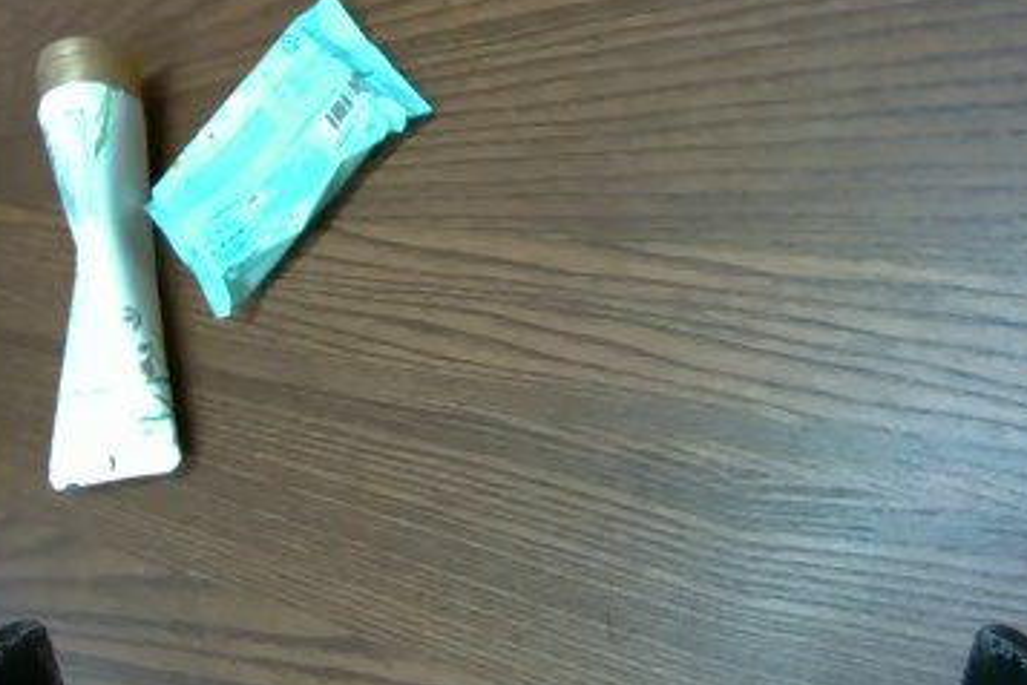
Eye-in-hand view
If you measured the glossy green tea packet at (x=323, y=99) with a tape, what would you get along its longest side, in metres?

about 0.125 m

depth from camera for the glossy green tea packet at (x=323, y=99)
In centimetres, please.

about 40.0 cm

